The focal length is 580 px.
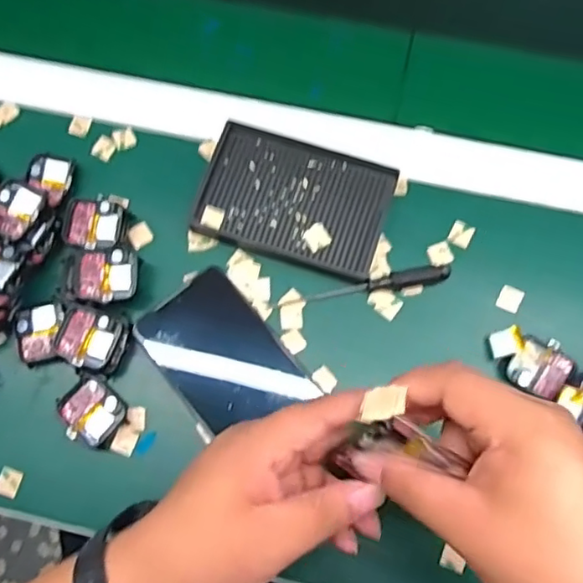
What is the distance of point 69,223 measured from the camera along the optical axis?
16.91 inches

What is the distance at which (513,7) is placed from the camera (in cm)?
64.5

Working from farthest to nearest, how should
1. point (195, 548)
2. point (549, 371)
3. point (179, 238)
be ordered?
point (179, 238)
point (549, 371)
point (195, 548)

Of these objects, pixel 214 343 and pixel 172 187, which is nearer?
pixel 214 343

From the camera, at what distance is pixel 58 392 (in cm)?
41.0

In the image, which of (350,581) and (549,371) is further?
(350,581)

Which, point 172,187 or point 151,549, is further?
point 172,187

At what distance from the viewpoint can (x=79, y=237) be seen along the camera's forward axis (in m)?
0.424

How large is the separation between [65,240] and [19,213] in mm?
37

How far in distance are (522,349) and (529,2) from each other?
44.6 cm

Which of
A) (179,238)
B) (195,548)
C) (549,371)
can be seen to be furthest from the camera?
(179,238)

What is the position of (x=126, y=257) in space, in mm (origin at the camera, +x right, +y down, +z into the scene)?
(-117, -24, 413)

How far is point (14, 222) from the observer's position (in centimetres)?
42.0

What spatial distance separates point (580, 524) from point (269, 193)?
0.293m

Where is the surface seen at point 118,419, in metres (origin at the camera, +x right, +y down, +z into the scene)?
(-0.119, 0.088, 0.400)

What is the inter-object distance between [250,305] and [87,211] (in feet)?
0.459

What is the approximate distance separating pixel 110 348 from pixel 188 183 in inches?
5.56

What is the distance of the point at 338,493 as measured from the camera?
29.0 cm

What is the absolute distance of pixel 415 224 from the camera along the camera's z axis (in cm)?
44.4

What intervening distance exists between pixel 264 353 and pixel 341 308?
0.065 m

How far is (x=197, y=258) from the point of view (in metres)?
0.438

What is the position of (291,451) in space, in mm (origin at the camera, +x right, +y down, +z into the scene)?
(0, 81, 296)

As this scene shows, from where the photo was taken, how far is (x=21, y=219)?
1.383 feet
